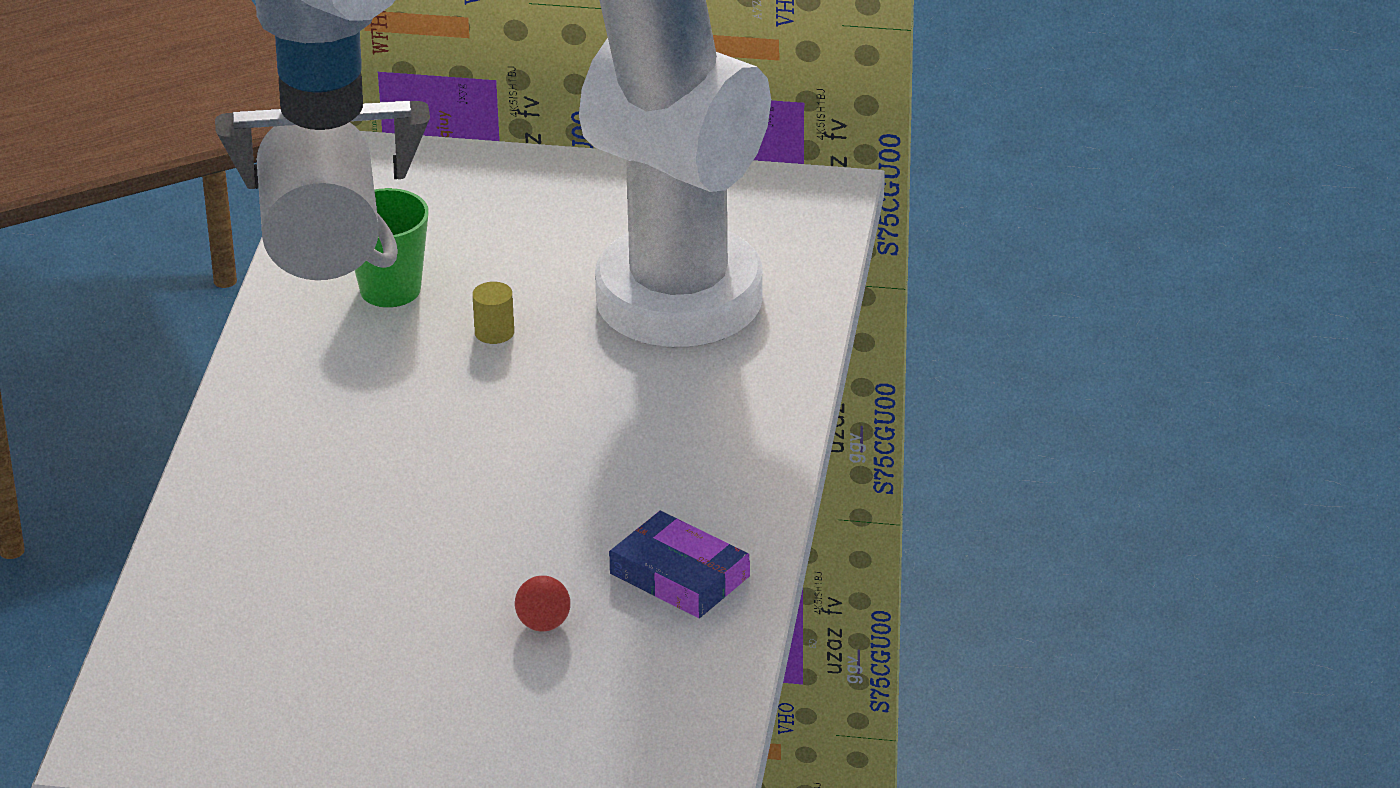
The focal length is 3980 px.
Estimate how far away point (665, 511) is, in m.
3.044
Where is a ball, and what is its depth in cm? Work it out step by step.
Pixel: (542, 603)
Edge pixels: (523, 584), (561, 622)
Apparent size = sqrt((561 - 523)**2 + (622 - 584)**2) = 54 px
Physical size ~ 4.0 cm
Depth = focal length * physical size / apparent size = 3980 * 4.0 / 54 = 294.8 cm
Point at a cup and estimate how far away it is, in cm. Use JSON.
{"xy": [411, 250], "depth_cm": 322.5}
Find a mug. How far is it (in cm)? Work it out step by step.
Pixel: (320, 202)
Edge pixels: (320, 130), (332, 278)
Apparent size = sqrt((332 - 320)**2 + (278 - 130)**2) = 148 px
Physical size ~ 10.3 cm
Depth = focal length * physical size / apparent size = 3980 * 10.3 / 148 = 277.0 cm
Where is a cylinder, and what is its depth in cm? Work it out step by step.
Pixel: (493, 312)
Edge pixels: (491, 282), (495, 343)
Apparent size = sqrt((495 - 491)**2 + (343 - 282)**2) = 61 px
Physical size ~ 4.9 cm
Depth = focal length * physical size / apparent size = 3980 * 4.9 / 61 = 319.7 cm
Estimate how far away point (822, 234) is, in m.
3.333
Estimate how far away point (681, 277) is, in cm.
319.8
